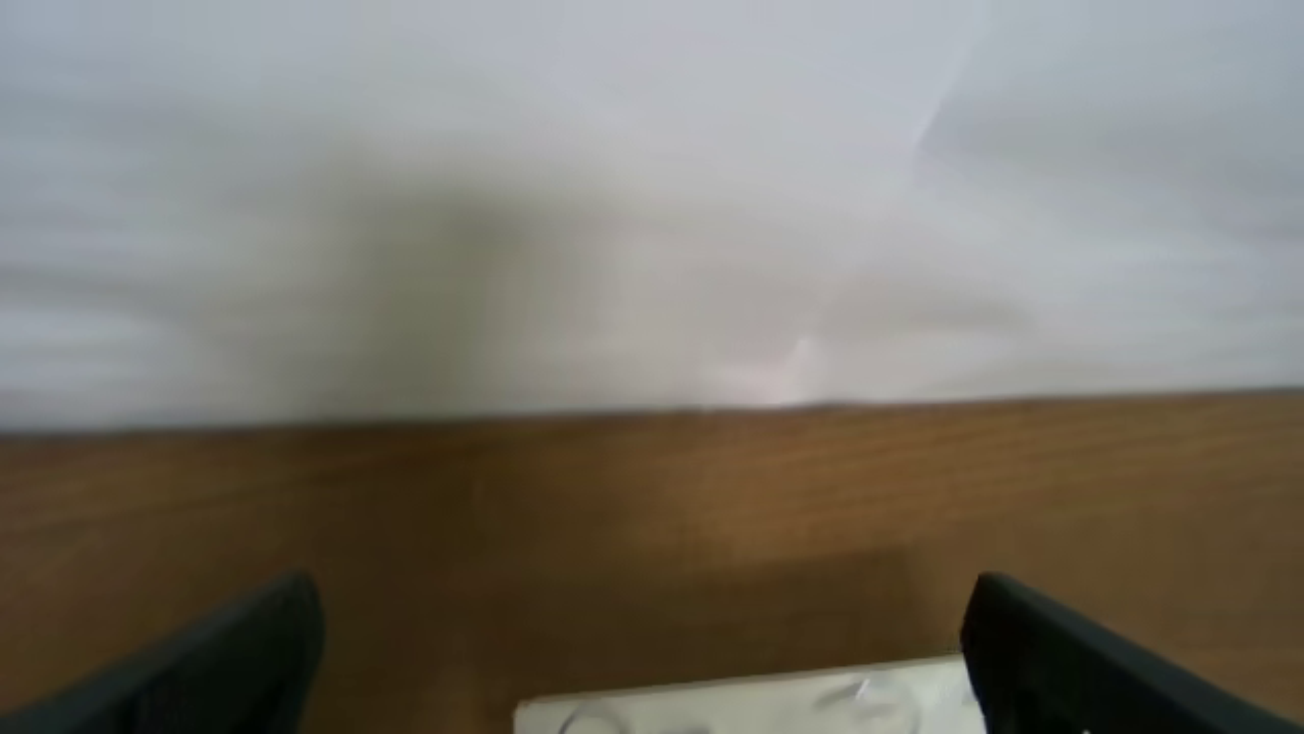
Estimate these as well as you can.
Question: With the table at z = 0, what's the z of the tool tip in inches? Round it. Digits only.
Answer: 7

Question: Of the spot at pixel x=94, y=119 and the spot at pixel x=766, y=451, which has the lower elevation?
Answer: spot at pixel x=766, y=451

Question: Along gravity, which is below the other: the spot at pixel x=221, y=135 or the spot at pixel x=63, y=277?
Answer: spot at pixel x=63, y=277

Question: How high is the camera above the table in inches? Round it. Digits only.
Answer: 11

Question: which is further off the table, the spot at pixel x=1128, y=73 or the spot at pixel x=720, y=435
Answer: spot at pixel x=1128, y=73

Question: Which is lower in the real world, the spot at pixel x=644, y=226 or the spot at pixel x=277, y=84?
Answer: spot at pixel x=644, y=226

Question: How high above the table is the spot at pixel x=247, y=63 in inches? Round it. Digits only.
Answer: 7

